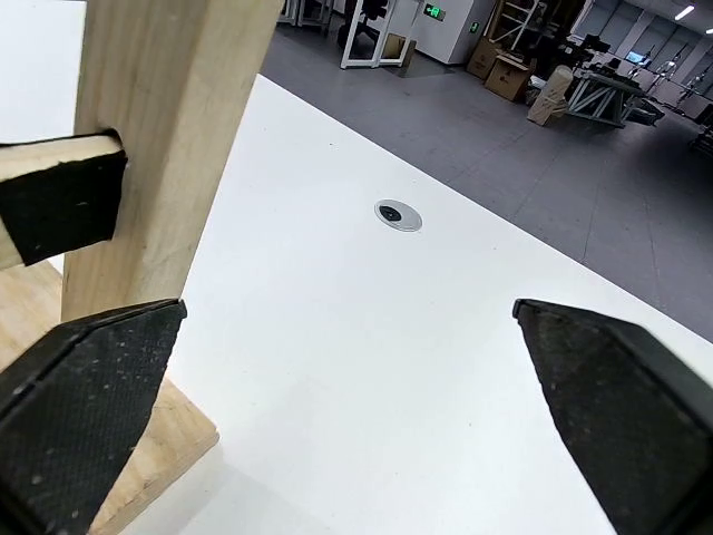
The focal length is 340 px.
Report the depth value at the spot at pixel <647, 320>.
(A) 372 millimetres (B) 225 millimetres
A
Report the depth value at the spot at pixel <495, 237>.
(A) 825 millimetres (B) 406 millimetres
B
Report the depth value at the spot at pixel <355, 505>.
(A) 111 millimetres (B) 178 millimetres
B
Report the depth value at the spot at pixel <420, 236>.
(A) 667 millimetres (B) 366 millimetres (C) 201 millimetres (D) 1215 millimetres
B
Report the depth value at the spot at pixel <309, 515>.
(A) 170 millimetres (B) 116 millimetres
A
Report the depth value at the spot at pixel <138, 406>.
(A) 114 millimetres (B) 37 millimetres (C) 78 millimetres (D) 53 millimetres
C
